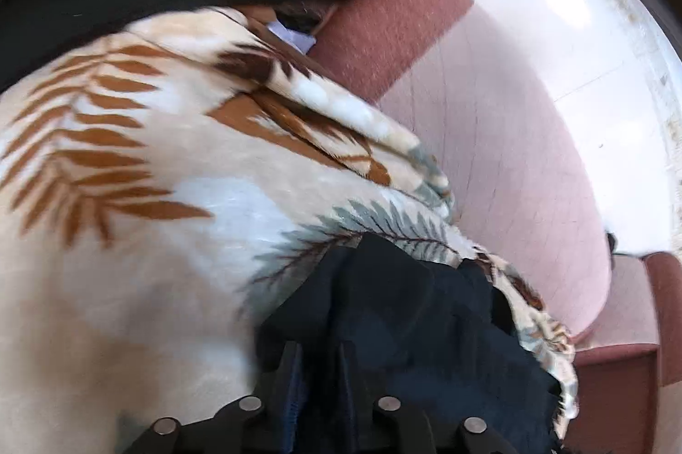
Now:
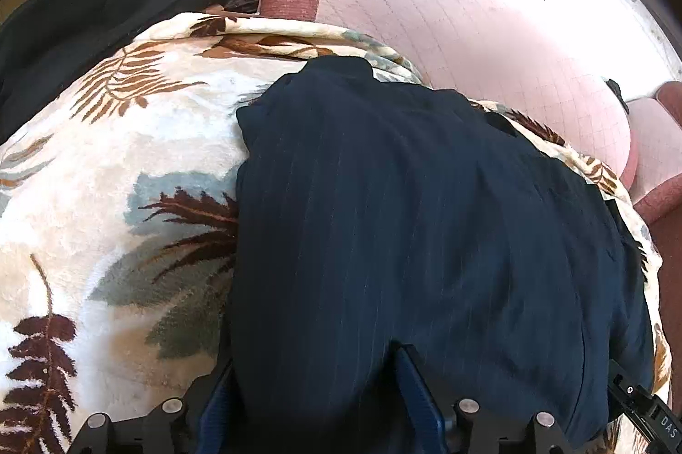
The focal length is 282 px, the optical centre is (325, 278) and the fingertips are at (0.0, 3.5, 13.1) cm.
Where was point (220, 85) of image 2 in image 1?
[230, 222]
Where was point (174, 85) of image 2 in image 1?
[159, 201]
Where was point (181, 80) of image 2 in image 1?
[172, 188]
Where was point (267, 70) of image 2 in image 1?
[300, 187]
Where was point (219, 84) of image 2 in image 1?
[229, 219]
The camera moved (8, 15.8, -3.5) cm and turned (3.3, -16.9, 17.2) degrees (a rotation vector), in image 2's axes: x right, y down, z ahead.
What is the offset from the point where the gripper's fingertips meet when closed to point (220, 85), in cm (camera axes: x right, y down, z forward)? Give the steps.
In image 1: (230, 222)
Lens distortion: too large to triangulate
Estimated depth ~ 18.8 cm
Right of the camera ~ -9.1 cm
Down from the camera ~ -16.7 cm
From the fingertips = (right, down, depth) - fingertips = (-9.1, -16.7, 18.8) - (0.0, 3.5, 13.1) = (-9.1, -20.2, 5.7) cm
Between the fingers? no
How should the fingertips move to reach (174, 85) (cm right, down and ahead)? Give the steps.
In image 1: (159, 201)
Lens distortion: too large to triangulate
Estimated depth ~ 17.5 cm
Right of the camera ~ -13.2 cm
Down from the camera ~ -16.8 cm
From the fingertips = (right, down, depth) - fingertips = (-13.2, -16.8, 17.5) - (0.0, 3.5, 13.1) = (-13.2, -20.3, 4.4) cm
Between the fingers? no
